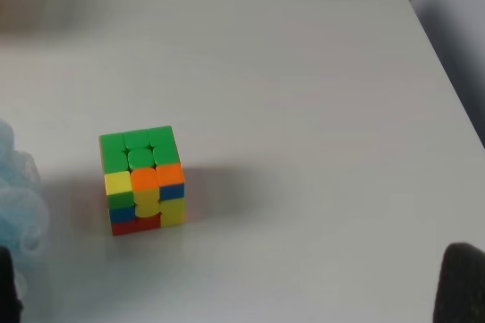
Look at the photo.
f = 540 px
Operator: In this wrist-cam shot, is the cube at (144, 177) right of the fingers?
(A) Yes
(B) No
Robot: B
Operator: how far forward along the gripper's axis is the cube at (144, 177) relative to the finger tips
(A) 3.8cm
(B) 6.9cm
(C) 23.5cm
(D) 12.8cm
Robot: C
